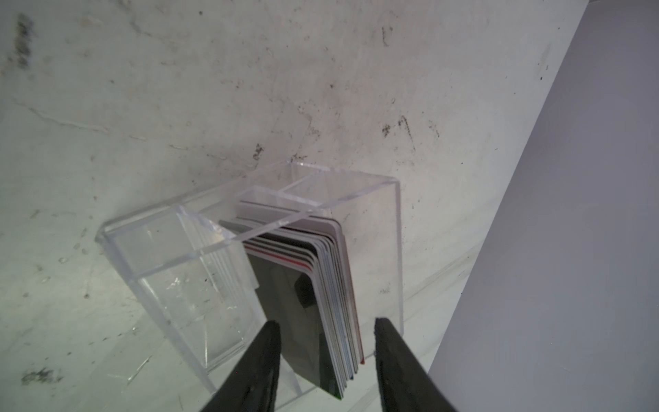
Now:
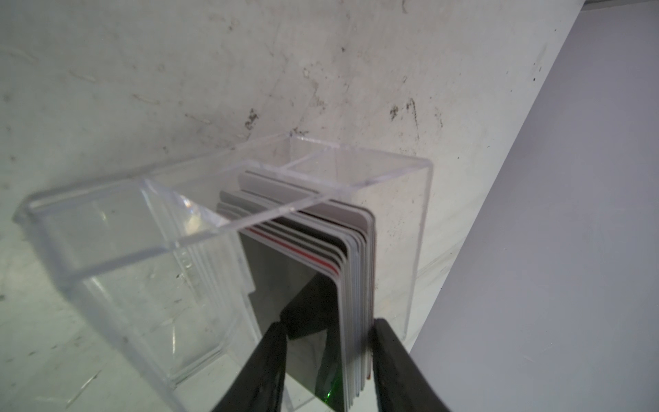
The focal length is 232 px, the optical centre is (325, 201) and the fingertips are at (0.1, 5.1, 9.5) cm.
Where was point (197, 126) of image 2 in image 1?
[216, 162]
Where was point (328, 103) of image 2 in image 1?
[322, 131]
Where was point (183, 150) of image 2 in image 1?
[207, 181]
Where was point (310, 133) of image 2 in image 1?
[308, 157]
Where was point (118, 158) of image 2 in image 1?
[161, 191]
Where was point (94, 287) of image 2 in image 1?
[146, 288]
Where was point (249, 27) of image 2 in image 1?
[251, 83]
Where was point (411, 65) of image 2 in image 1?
[398, 88]
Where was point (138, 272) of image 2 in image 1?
[176, 277]
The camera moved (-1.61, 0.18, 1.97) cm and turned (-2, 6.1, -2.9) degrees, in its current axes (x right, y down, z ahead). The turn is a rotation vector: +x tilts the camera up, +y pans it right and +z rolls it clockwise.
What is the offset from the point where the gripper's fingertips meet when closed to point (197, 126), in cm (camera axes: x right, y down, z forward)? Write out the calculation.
Same point in image 1: (216, 162)
Lens distortion: small, but non-square pixels can throw off triangulation
Estimated depth ≈ 9.0 cm
Right of the camera ≈ -5.0 cm
Down from the camera ≈ -2.7 cm
Offset = (right, down, depth) - fingertips = (-5.0, -2.7, 9.0) - (0.1, 5.1, 9.5) = (-5.1, -7.8, -0.5) cm
Between the fingers? no
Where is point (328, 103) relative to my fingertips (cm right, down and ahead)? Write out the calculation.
Same point in image 1: (322, 131)
Lens distortion: small
Without the rotation = (322, 131) rotated by (2, -6.1, 2.9) degrees = (301, 121)
Parallax in x = 301 - 328 = -27 px
Pixels from centre = 301 - 325 = -24 px
Depth = (focal length × move right - pixels from centre × move ahead) / parallax = (232 × (-1.61) - (-24) × 1.97) / (-27) = (-373.52 - (-47.28)) / (-27) = -326.24 / (-27) = 12.1 cm
Right of the camera ≈ 0.2 cm
Down from the camera ≈ -4.7 cm
Offset = (right, down, depth) - fingertips = (0.2, -4.7, 12.1) - (0.1, 5.1, 9.5) = (0.1, -9.8, 2.6) cm
Between the fingers? no
